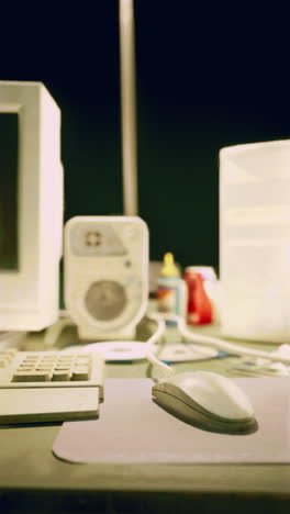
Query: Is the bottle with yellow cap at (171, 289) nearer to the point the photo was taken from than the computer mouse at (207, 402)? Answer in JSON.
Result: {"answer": false}
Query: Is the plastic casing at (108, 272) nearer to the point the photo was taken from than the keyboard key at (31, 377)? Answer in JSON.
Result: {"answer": false}
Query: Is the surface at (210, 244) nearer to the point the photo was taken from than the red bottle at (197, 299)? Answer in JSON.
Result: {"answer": false}
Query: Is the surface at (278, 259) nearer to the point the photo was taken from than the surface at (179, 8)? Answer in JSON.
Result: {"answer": true}
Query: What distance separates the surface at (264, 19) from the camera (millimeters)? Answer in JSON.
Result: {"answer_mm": 1401}
